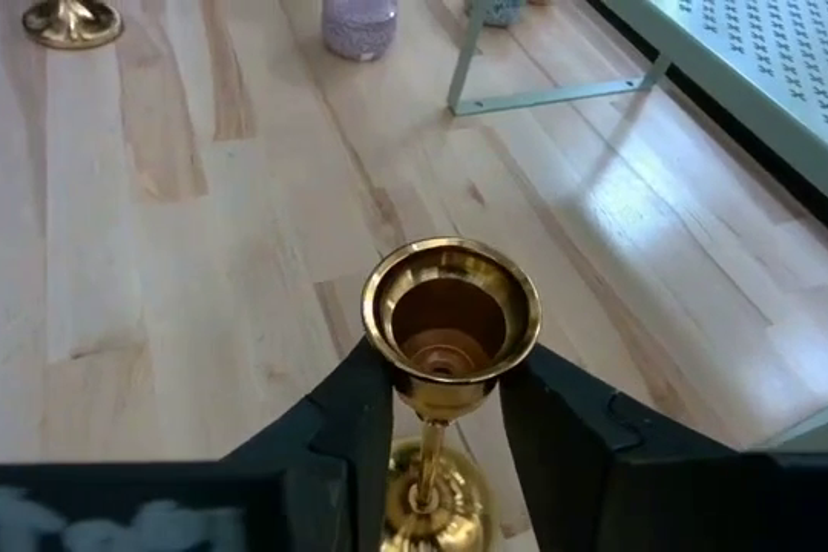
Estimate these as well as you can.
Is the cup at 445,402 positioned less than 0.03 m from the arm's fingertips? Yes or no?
Yes.
